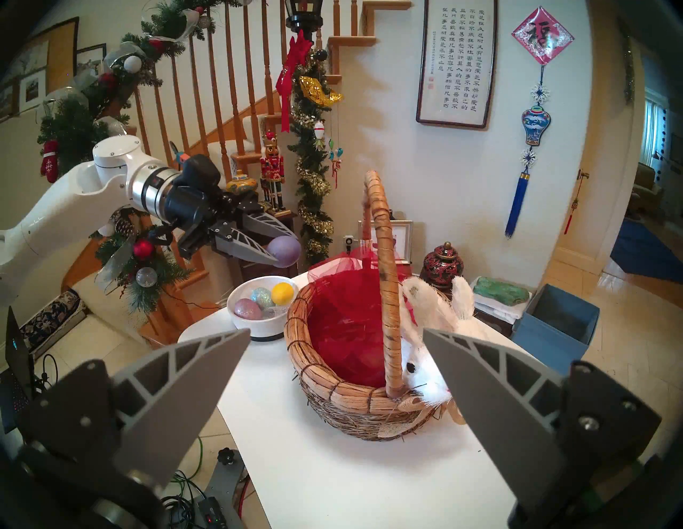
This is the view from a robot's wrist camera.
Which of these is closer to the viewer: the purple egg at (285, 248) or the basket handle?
basket handle
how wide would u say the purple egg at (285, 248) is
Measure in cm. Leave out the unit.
3.7
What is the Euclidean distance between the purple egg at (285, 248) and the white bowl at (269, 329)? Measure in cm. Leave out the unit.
17.1
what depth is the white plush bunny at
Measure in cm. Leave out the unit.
20.7
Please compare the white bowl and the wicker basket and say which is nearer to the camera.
wicker basket
